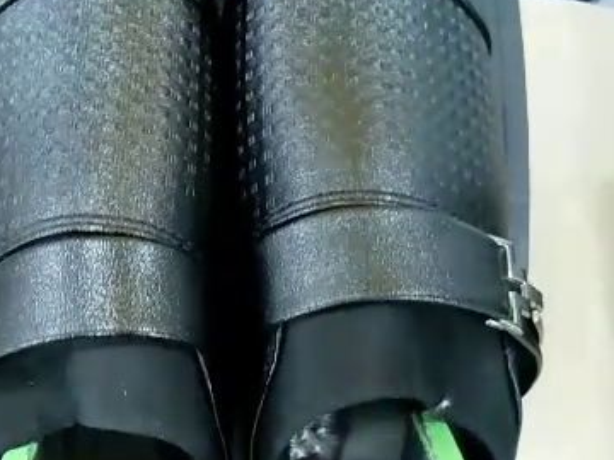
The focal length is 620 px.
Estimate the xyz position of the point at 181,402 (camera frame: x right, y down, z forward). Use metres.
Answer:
(-0.020, 0.028, 0.095)

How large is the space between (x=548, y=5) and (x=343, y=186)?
307mm

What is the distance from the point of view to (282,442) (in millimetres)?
97

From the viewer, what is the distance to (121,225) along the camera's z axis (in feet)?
0.322

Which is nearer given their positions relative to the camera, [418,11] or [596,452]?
[418,11]

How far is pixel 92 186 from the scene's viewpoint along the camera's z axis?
0.099 metres

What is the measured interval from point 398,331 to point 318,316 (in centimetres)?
1.3

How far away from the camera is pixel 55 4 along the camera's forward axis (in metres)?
0.109

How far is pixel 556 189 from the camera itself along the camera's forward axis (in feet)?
1.067

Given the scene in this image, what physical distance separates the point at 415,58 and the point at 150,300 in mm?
65

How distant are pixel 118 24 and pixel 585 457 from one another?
321 millimetres

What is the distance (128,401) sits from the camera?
9.0cm

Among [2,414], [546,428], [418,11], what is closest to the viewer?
[2,414]

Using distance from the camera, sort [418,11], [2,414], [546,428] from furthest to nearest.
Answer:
[546,428]
[418,11]
[2,414]

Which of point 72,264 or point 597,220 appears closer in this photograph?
point 72,264

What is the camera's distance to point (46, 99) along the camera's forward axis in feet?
0.341

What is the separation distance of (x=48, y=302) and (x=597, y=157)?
32.4 centimetres

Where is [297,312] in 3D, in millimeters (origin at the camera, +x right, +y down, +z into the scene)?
(-1, 13, 99)

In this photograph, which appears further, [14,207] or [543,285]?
[543,285]

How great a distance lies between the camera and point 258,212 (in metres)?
0.110

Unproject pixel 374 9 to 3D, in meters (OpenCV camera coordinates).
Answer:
(0.013, -0.042, 0.113)

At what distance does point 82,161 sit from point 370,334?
5.6 cm

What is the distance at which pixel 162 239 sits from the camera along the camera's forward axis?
10.1 cm
